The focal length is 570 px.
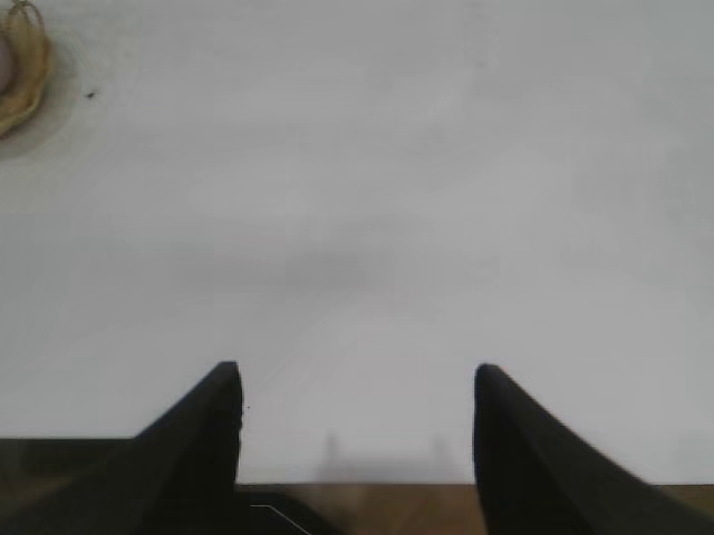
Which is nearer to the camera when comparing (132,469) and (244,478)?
(132,469)

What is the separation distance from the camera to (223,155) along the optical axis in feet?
1.230

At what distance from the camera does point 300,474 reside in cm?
29.7

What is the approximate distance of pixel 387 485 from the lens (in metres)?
0.295

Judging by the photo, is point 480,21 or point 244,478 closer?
point 244,478

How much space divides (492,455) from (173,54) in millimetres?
383

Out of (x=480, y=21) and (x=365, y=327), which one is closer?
(x=365, y=327)

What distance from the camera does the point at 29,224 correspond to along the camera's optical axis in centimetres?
35.7

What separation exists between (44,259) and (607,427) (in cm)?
33.6

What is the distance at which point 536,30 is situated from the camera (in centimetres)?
41.1

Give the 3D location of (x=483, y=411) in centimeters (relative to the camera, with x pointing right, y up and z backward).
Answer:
(2.4, -3.0, -11.1)

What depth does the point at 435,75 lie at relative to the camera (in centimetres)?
39.8

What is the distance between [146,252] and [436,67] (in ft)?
0.754

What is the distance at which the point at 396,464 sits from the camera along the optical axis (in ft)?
0.979

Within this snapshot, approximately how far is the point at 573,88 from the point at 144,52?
299mm

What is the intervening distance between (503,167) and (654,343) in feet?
0.446

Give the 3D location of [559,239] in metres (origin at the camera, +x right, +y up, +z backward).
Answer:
(0.121, 0.010, -0.348)

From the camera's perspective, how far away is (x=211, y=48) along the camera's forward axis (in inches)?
16.05

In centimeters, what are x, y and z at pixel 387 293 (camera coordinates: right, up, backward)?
(1.6, -2.3, -33.6)

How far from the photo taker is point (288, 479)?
0.970ft

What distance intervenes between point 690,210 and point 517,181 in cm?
10.5

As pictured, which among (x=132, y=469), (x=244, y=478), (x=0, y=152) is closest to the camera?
(x=132, y=469)

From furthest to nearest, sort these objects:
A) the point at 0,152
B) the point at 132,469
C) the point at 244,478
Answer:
the point at 0,152, the point at 244,478, the point at 132,469
